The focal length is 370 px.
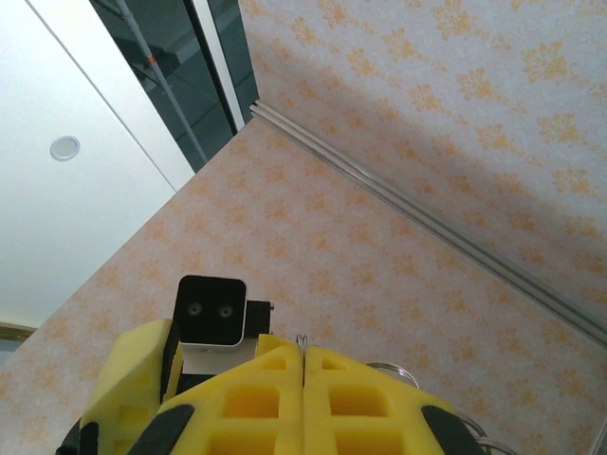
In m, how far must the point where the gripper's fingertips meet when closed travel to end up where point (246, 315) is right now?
0.137

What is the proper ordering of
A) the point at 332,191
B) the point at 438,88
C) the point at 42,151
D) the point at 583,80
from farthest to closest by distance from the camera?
the point at 42,151 → the point at 332,191 → the point at 438,88 → the point at 583,80

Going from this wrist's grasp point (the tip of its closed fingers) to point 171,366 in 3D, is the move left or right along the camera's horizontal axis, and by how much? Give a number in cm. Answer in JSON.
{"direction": "left", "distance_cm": 5.1}

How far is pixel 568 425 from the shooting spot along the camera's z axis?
671 mm

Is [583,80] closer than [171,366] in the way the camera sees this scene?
No

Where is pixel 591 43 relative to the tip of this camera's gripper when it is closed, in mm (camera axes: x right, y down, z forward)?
(294, -223, 288)

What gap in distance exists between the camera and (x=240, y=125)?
9.300 ft

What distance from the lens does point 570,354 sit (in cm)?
71.5

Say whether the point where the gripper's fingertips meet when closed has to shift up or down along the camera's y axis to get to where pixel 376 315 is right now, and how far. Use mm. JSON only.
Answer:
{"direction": "down", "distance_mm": 151}

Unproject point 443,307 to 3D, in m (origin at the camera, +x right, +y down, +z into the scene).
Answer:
(0.280, 0.171, 0.760)

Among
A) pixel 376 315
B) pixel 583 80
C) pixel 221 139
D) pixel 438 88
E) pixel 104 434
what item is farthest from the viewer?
pixel 221 139

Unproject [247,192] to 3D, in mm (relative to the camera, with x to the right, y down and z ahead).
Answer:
(-143, -75, 881)

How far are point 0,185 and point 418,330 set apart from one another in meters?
1.819

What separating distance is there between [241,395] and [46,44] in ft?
6.180

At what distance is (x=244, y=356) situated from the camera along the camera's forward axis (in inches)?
8.42

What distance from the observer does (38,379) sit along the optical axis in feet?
2.422

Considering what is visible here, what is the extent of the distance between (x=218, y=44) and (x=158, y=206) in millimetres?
1158

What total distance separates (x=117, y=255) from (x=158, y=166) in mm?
1724

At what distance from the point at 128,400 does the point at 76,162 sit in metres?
2.095

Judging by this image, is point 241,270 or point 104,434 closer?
point 104,434

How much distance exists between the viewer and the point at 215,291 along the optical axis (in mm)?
223

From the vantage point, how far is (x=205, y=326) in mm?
213

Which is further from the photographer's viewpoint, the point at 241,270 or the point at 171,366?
the point at 241,270

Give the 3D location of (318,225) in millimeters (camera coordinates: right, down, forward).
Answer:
(25, 2, 842)

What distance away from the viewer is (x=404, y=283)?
0.783 metres

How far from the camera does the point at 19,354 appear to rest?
0.759m

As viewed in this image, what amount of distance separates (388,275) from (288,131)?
0.422m
